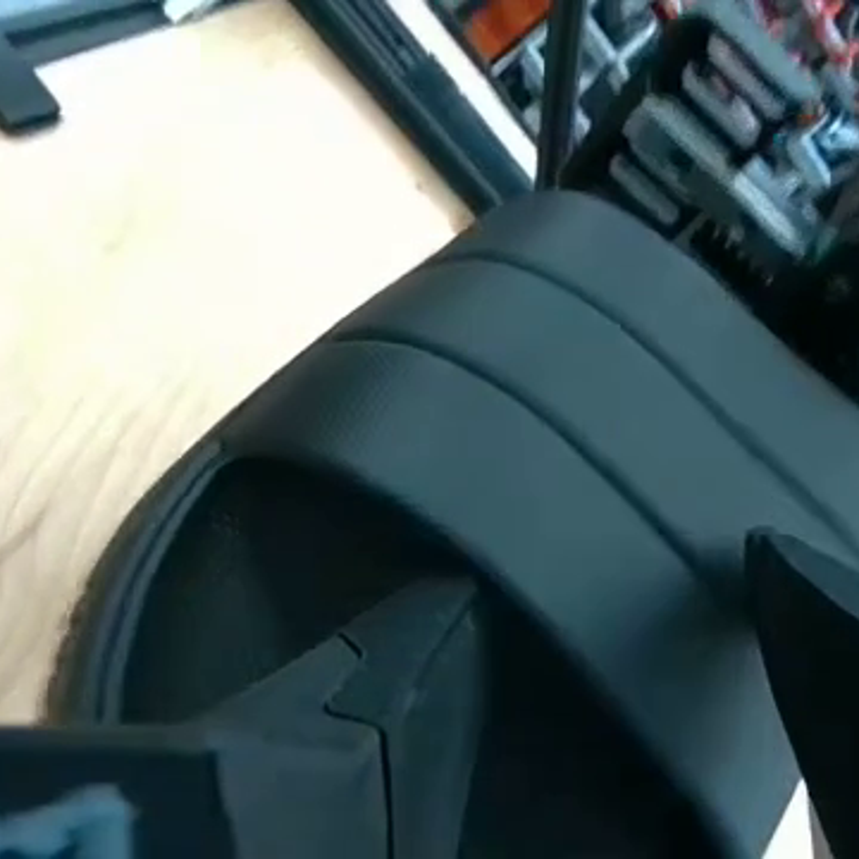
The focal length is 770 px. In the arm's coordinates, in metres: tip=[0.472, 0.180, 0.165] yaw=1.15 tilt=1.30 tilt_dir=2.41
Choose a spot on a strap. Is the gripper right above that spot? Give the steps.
Strap: at (738, 516)
Going straight down, the gripper lands at: (620, 563)
Offset right in the image ≈ 0.008 m
Offset up in the image ≈ 0.006 m
Image right, in the arm's axes = (cos(yaw), sin(yaw)) = (cos(1.15), sin(1.15)) = (0.408, 0.913)
Image up, in the arm's axes = (-sin(yaw), cos(yaw)) = (-0.913, 0.408)
Move = offset right × image right + offset up × image up = 0.008 × (0.408, 0.913) + 0.006 × (-0.913, 0.408) = (-0.002, 0.010) m
Target = tip + move = (0.472, 0.180) + (-0.002, 0.010) = (0.470, 0.190) m
Length of the move = √((-0.002)² + 0.010²) = 0.010 m
Lined up (within 0.02 m)? 0.010 < 0.02, so yes
